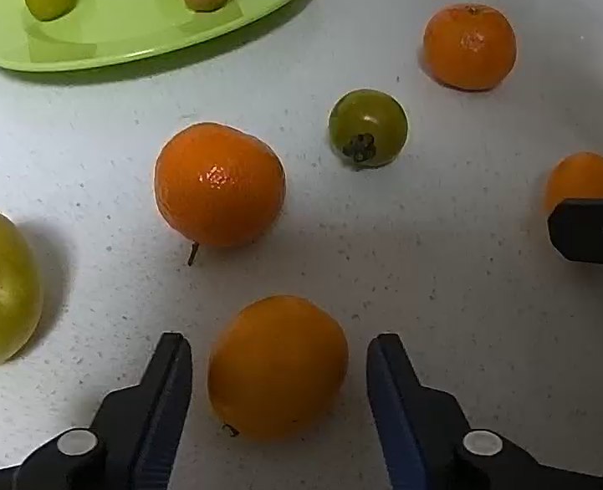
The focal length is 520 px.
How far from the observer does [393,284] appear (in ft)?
0.516

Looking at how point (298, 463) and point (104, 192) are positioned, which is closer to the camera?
point (298, 463)

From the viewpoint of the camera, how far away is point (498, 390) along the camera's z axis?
135 mm

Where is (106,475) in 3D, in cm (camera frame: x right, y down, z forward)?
(-3.1, 3.7, 7.3)

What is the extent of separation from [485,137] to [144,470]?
0.176 meters

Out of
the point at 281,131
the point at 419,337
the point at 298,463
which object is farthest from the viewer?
the point at 281,131

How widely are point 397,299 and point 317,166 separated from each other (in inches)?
2.41

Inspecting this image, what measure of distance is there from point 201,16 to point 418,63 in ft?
0.375

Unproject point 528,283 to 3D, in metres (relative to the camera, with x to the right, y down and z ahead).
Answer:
(0.074, 0.013, 0.156)

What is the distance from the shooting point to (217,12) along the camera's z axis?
239 millimetres

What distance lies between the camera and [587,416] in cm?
12.8

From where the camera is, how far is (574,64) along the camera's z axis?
232mm

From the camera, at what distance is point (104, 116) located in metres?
0.210

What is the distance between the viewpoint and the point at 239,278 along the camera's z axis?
0.159 metres

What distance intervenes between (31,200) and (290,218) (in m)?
0.103

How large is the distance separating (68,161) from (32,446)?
117mm

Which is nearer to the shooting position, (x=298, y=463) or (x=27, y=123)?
(x=298, y=463)

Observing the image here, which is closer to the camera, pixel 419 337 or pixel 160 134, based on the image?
pixel 419 337

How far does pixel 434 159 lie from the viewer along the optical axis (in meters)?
0.190

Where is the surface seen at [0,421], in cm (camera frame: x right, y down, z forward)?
(-8.9, 5.4, 12.9)

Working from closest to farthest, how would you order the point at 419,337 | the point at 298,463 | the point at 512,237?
1. the point at 298,463
2. the point at 419,337
3. the point at 512,237

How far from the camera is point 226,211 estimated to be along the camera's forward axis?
14.4 cm

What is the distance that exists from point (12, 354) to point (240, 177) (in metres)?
0.085
